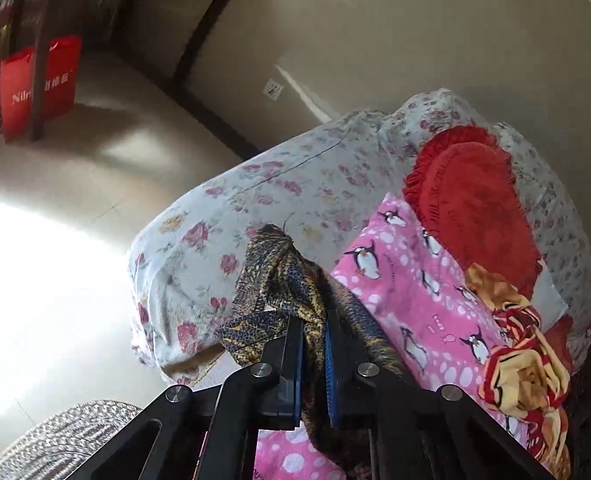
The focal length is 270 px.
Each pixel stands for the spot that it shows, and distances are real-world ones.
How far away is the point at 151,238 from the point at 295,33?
1.041 meters

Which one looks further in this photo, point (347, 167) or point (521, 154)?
point (521, 154)

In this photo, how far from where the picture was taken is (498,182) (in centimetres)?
49.0

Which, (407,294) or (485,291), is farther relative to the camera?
(485,291)

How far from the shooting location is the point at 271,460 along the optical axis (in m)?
0.120

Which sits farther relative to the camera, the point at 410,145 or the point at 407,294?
the point at 410,145

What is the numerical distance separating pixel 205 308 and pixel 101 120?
1.101 meters

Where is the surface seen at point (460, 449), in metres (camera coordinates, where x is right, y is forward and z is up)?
(0.038, 0.040, -0.048)

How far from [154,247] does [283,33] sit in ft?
3.503

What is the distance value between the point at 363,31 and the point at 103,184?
3.417 ft

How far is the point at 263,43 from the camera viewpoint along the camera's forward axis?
919 mm

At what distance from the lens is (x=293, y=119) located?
1086 millimetres

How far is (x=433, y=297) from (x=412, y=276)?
0.133 ft

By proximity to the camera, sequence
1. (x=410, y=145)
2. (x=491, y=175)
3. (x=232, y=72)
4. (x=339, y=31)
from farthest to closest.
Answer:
1. (x=232, y=72)
2. (x=339, y=31)
3. (x=410, y=145)
4. (x=491, y=175)

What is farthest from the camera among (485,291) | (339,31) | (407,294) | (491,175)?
(339,31)

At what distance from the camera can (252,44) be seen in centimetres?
93.6

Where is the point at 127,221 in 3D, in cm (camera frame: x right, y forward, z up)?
(-51.4, 71.7, 6.2)

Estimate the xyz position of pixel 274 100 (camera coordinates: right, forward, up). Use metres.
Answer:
(-0.098, 1.064, 0.606)

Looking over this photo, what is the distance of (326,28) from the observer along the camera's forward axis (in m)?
0.801

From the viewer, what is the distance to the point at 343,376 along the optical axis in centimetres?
7.3

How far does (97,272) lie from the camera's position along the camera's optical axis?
1.927 feet

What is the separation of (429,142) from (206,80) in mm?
1075

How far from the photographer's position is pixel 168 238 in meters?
0.227
